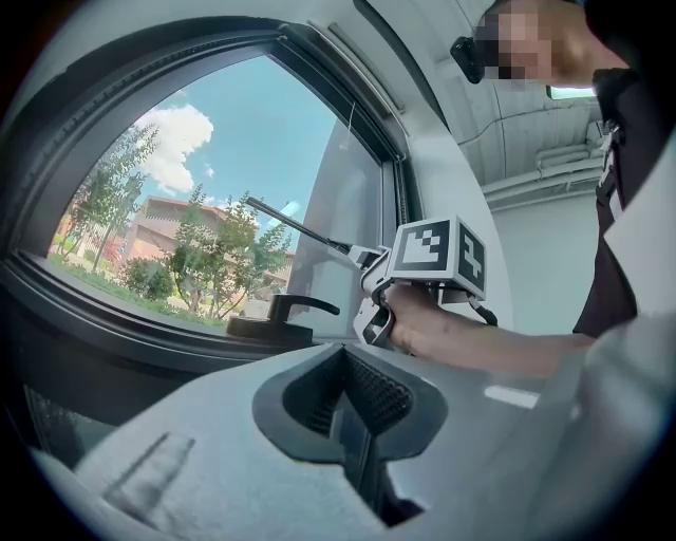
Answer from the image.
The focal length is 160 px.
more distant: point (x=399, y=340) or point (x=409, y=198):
point (x=409, y=198)
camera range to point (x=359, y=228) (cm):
54
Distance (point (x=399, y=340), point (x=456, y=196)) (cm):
56
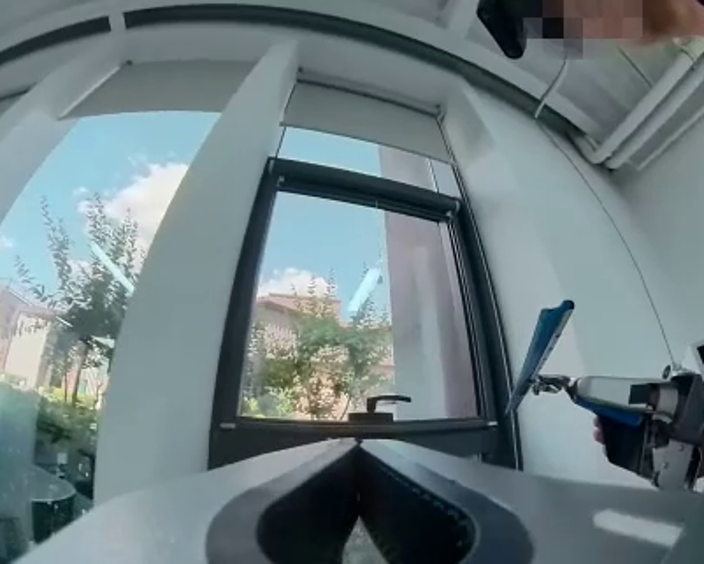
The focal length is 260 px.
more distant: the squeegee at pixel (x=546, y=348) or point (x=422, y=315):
point (x=422, y=315)
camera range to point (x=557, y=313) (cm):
12
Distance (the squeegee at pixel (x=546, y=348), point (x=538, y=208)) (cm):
79
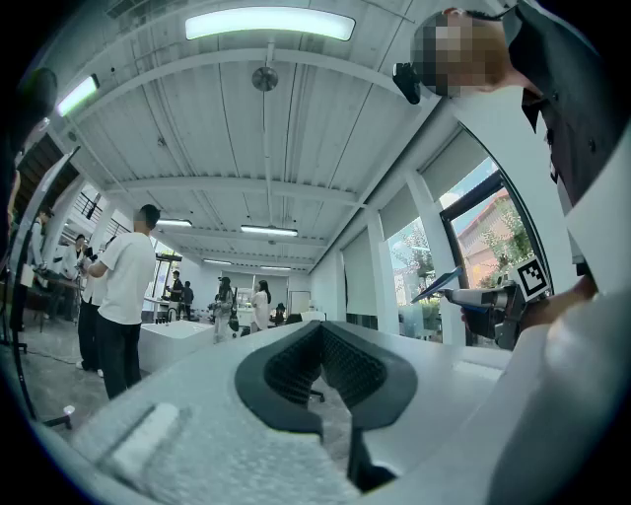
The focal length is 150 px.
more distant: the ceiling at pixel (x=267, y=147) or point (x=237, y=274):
point (x=237, y=274)
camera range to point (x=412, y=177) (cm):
141
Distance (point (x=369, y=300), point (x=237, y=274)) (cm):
386
